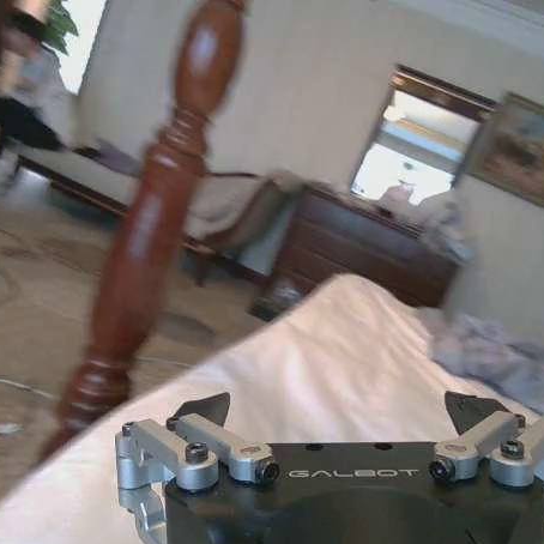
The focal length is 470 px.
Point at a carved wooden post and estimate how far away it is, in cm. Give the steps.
Position in the image: (128, 300)
Edge pixels: (125, 221), (179, 239)
Span in the image = √((179 - 125)² + (239 - 221)²) = 57 px
Physical span ≈ 7.3 cm
Distance from the camera = focal length · physical span / span in the image = 470 · 7.3 / 57 = 60.2 cm
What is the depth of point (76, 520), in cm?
28.1
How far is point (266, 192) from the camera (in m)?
2.91
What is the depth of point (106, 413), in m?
0.66
